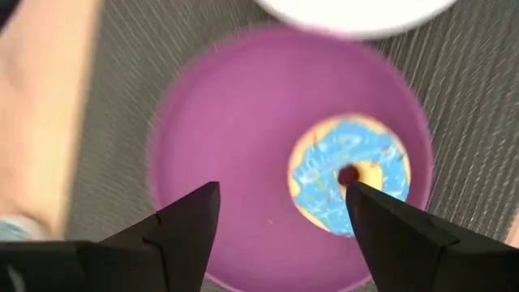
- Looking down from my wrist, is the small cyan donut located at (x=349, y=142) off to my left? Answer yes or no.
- no
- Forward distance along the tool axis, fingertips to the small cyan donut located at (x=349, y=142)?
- 6.5 cm
